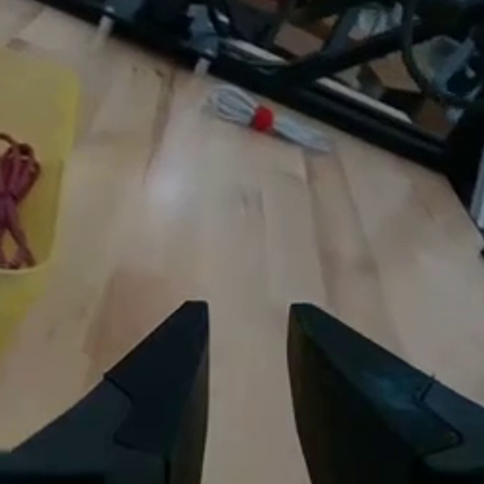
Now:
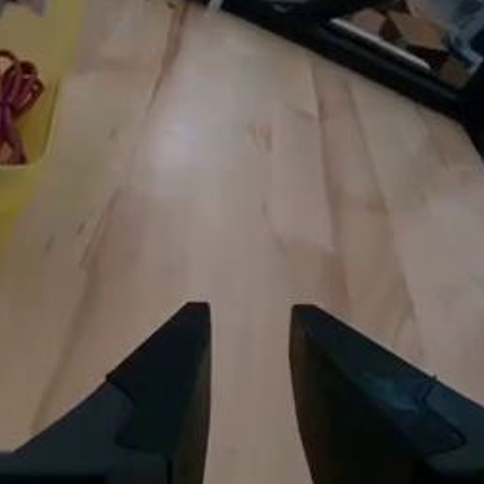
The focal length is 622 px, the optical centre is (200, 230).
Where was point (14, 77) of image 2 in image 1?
[12, 159]
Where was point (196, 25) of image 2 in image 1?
[183, 92]
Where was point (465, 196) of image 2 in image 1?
[453, 250]
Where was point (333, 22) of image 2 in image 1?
[317, 81]
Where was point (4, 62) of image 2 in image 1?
[2, 144]
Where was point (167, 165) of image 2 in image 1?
[163, 239]
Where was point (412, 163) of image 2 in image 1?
[400, 220]
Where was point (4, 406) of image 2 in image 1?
out of view
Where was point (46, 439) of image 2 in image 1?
on the gripper
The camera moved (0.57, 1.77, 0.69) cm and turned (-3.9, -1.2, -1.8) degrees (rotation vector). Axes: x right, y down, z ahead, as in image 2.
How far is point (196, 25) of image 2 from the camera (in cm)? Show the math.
Same point in image 1: (183, 92)
Lens distortion: small
Without the rotation = (183, 92) rotated by (3.9, 1.2, 1.8) degrees = (201, 47)
Disparity in y = 47 - 25 = 22 px
Pixels from centre = 47 - 230 = -183 px
Depth = (focal length * move down - pixels from centre * move ahead) / disparity = (622 * 1.77 - (-183) * 0.69) / 22 = (1100.94 - (-126.27)) / 22 = 1227.21 / 22 = 55.8 cm
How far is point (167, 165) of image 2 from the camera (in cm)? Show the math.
Same point in image 1: (163, 239)
Lens distortion: small
Without the rotation = (163, 239) rotated by (3.9, 1.2, 1.8) degrees = (176, 196)
Disparity in y = 196 - 165 = 31 px
Pixels from centre = 196 - 230 = -34 px
Depth = (focal length * move down - pixels from centre * move ahead) / disparity = (622 * 1.77 - (-34) * 0.69) / 31 = (1100.94 - (-23.46)) / 31 = 1124.4 / 31 = 36.3 cm
